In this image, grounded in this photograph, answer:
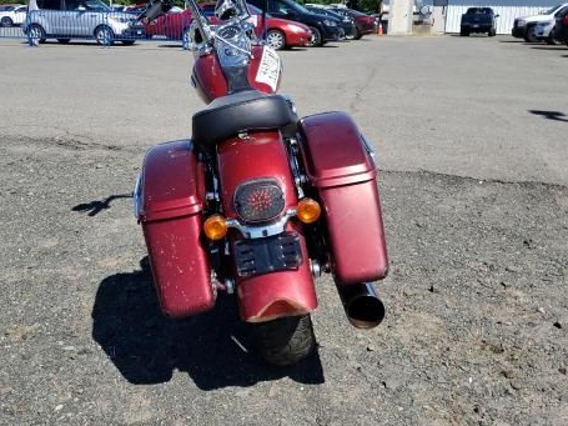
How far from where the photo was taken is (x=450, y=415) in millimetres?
2619

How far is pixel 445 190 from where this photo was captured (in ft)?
17.5

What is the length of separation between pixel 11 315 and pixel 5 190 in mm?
2259

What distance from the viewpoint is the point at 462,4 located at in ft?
134

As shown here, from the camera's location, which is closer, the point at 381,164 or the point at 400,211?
the point at 400,211

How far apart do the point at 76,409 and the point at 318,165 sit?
1.41 metres

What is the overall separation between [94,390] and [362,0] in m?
79.8

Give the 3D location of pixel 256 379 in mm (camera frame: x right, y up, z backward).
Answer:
(-125, -738, -2856)

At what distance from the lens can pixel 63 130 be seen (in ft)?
24.1

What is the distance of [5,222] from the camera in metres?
4.55

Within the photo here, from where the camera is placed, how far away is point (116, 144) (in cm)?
674

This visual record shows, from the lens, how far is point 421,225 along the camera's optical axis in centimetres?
459

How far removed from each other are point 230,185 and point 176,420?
0.98 meters

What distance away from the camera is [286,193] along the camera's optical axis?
2.46 m

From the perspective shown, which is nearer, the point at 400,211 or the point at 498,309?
the point at 498,309

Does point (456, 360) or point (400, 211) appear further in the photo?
point (400, 211)

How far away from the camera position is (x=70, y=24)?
22182 mm

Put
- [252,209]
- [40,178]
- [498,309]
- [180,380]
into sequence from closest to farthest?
[252,209], [180,380], [498,309], [40,178]

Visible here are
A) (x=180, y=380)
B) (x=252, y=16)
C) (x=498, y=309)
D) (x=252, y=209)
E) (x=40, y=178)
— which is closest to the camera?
(x=252, y=209)

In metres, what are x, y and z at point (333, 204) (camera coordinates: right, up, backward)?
(0.19, 0.04, -2.49)

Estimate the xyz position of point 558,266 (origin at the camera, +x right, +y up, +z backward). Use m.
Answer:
(1.66, -0.32, -3.96)

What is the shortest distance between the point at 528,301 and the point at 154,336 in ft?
6.59

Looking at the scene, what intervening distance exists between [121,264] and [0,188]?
79.0 inches
